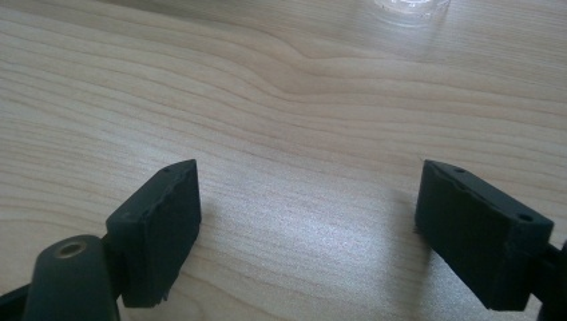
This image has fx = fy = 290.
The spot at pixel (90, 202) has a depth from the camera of 11cm.
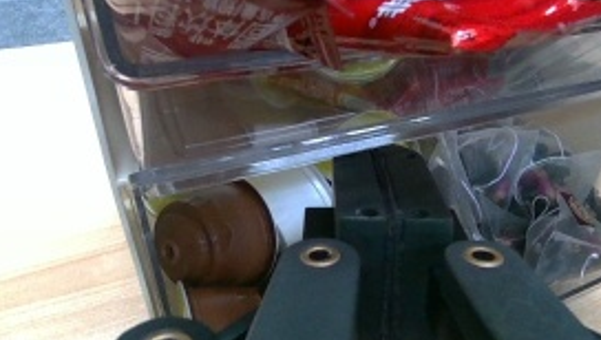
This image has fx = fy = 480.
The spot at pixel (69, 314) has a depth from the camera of 25cm.
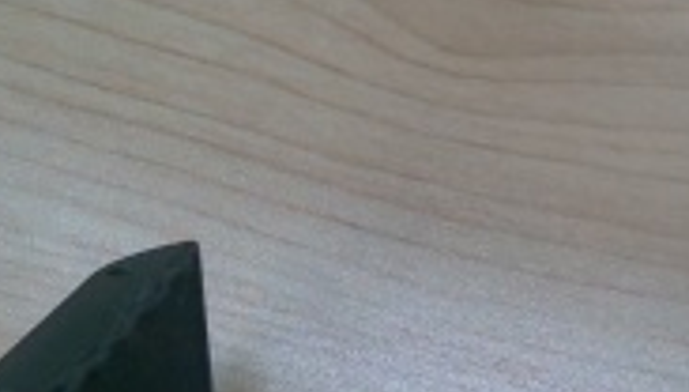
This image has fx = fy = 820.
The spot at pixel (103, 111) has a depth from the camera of 13cm.
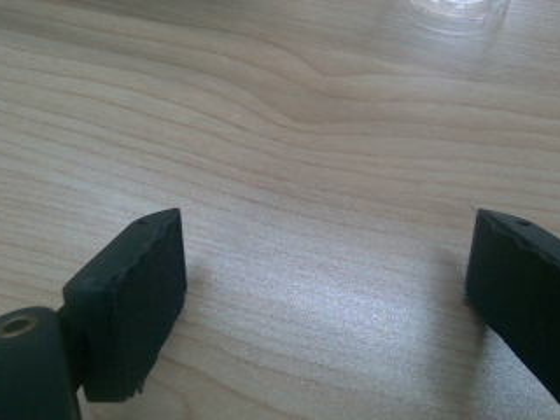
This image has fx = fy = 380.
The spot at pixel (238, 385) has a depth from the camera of 9cm.
